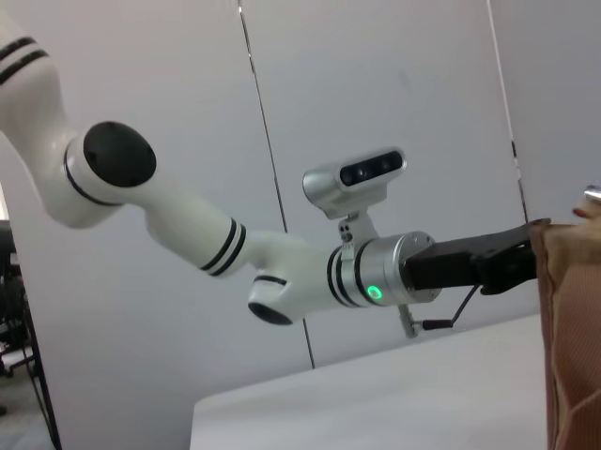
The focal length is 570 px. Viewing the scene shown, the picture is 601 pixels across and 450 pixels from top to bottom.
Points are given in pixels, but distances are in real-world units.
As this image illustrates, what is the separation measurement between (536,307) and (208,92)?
2.129 feet

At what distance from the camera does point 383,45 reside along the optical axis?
923mm

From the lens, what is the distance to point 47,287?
846 millimetres

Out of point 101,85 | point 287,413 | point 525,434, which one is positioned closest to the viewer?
point 525,434

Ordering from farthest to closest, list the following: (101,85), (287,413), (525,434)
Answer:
1. (101,85)
2. (287,413)
3. (525,434)

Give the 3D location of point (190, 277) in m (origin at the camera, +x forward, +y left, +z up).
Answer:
(0.879, 0.180, -0.079)

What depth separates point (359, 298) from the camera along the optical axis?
510mm

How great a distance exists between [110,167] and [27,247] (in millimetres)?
447

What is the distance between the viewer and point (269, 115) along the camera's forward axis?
88.9cm

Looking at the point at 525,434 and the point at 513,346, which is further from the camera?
the point at 513,346

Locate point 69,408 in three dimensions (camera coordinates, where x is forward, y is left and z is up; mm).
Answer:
(852, 351, -271)

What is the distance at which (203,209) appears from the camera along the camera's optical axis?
53.7 cm

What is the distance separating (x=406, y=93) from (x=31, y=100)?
617 mm

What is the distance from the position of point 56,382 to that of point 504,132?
81.3cm

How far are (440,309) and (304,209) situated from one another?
0.932 feet

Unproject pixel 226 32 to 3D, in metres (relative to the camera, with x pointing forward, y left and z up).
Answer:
(0.872, 0.122, 0.296)

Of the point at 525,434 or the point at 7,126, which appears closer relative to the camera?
the point at 7,126

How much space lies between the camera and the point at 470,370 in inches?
29.59

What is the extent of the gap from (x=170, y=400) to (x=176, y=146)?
389 mm

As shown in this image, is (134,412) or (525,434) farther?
(134,412)

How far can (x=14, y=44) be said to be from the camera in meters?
0.455

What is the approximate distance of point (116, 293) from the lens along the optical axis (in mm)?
861

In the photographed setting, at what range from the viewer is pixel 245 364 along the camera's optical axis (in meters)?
0.894
